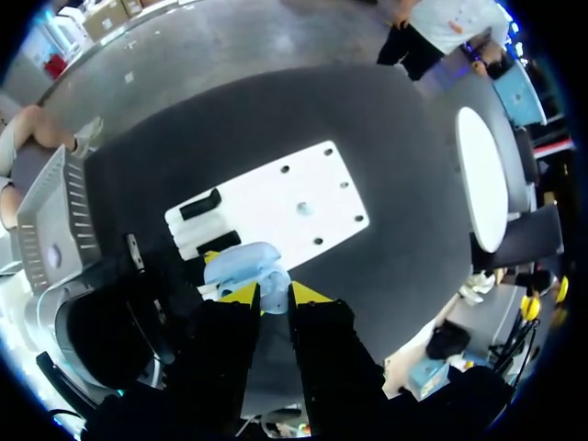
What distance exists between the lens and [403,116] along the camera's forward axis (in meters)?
0.340

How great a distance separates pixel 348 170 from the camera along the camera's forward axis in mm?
311

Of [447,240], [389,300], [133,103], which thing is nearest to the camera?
[389,300]

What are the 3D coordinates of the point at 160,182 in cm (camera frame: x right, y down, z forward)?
(-19.5, -5.1, 26.5)

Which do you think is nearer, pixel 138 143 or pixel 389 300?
pixel 138 143

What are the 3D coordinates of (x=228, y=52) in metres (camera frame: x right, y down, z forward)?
(-0.390, -1.170, 1.007)

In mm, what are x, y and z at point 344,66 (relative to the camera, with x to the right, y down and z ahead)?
(139, -333, 329)

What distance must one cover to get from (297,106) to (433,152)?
1.120 feet

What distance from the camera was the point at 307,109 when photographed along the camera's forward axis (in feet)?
1.013

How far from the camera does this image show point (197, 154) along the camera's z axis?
10.91 inches

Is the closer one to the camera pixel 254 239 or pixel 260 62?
pixel 254 239

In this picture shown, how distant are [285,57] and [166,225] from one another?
1.400 meters

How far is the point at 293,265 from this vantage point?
284mm

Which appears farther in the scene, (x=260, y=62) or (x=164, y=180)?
(x=260, y=62)

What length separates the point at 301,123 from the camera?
1.001ft

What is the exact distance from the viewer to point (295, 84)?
0.310m

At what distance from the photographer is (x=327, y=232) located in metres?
0.294

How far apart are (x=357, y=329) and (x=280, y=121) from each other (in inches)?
15.65

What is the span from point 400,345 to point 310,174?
43.2cm

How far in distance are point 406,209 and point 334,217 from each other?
16.3cm

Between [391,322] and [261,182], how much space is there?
1.229 ft

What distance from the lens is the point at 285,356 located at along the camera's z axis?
274mm

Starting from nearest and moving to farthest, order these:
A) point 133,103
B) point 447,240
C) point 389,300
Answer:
point 389,300 < point 447,240 < point 133,103
